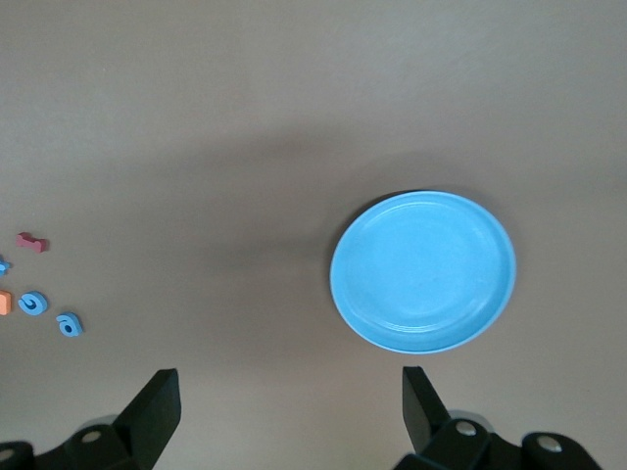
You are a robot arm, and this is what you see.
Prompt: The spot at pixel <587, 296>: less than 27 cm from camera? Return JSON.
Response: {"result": false}

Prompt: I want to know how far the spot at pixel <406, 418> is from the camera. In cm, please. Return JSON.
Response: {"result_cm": 14.3}

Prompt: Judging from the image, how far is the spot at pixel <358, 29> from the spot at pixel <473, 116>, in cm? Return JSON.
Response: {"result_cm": 14.1}

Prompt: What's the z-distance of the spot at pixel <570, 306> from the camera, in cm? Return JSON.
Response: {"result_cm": 43.6}

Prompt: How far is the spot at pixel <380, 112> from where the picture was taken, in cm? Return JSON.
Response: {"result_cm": 38.1}

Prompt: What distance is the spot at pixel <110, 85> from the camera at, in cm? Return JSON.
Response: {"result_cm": 39.3}

